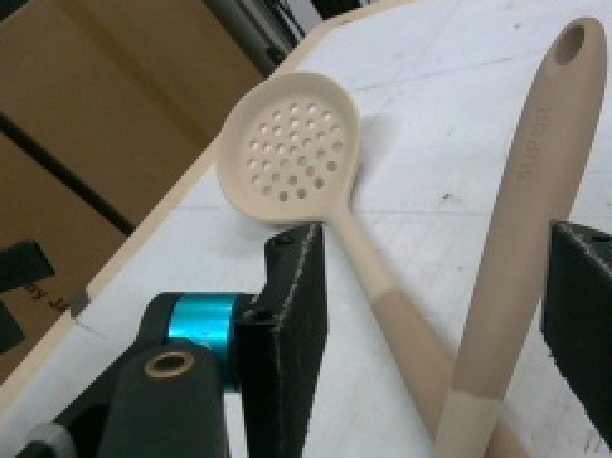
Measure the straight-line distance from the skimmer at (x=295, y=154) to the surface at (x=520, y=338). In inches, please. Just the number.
9.4

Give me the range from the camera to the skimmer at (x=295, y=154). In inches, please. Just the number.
14.2

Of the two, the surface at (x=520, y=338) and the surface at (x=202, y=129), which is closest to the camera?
surface at (x=520, y=338)

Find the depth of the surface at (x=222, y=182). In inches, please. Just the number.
14.5

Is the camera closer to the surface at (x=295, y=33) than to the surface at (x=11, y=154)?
yes

